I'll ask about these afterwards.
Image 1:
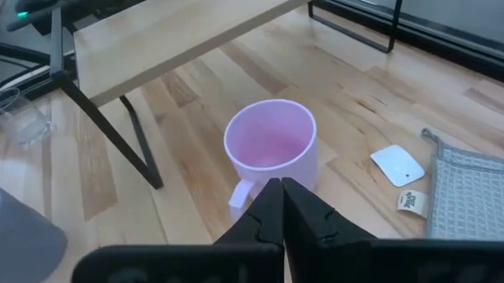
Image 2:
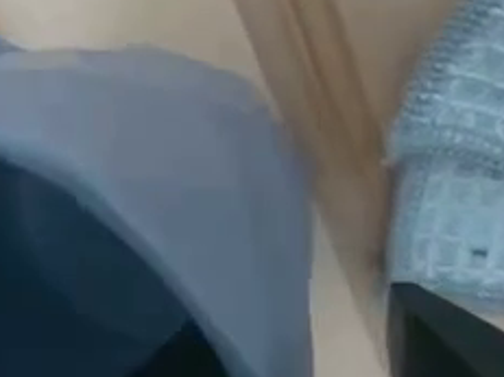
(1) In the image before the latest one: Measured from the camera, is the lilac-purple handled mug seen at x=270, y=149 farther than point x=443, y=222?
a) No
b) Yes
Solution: b) Yes
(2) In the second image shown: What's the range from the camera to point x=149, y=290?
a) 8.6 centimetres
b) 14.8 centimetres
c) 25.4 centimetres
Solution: b) 14.8 centimetres
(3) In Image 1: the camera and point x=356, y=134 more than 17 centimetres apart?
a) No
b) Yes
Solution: b) Yes
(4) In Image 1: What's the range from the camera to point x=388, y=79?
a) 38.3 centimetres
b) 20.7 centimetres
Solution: a) 38.3 centimetres
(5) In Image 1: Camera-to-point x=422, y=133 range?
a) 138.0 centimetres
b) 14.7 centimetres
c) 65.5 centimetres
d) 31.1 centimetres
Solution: d) 31.1 centimetres
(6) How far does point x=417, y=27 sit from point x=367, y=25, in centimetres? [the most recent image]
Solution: 1.0 centimetres
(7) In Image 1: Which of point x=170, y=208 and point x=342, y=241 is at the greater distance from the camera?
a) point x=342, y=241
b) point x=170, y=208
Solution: b) point x=170, y=208
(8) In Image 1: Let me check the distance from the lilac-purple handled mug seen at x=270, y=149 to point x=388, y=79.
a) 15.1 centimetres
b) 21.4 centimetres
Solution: b) 21.4 centimetres
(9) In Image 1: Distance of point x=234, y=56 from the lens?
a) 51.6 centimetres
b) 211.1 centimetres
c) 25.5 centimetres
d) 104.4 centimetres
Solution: a) 51.6 centimetres
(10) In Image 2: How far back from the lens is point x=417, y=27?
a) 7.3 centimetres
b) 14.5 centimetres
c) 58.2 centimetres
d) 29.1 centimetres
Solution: b) 14.5 centimetres
